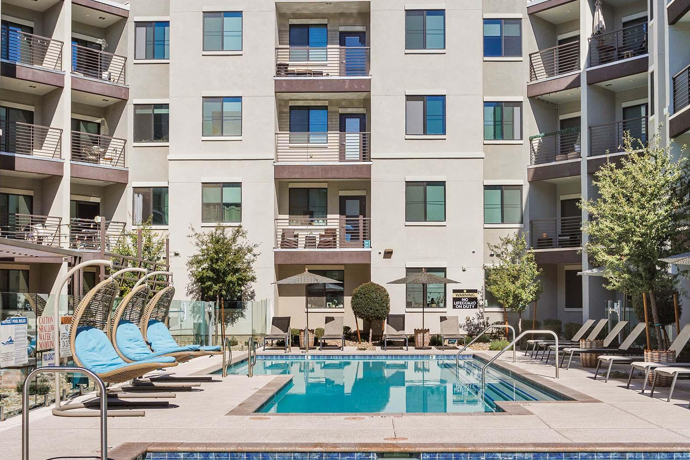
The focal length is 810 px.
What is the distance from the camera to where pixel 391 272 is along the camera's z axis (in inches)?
1160

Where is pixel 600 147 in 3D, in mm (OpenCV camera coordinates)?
(9346, -3014, 29682)

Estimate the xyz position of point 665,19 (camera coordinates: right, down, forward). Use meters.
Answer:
(9.57, -6.27, 24.31)

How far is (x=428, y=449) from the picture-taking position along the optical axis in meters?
8.01

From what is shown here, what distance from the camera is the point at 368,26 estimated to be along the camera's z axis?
104 ft

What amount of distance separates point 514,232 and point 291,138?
9.22 meters

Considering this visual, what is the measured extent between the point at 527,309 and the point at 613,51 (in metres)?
10.1

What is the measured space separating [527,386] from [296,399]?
14.6ft

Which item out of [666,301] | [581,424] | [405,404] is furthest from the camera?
[666,301]

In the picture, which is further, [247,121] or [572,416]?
[247,121]

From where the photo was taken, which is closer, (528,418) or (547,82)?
(528,418)

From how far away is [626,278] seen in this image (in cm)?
1719

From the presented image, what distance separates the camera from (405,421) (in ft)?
33.6

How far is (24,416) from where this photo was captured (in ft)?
21.5

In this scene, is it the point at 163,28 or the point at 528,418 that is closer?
the point at 528,418

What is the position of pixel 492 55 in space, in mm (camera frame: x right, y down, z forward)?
(5761, -6785, 31818)

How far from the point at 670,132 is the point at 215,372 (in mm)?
13853

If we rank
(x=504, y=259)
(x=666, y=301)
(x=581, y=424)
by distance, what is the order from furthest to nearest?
(x=504, y=259), (x=666, y=301), (x=581, y=424)

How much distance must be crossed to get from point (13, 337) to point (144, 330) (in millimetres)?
3190

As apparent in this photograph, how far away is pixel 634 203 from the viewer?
16.9 m

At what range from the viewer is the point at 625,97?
3056 centimetres

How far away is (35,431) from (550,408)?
6718 mm

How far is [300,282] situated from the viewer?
27.5 metres
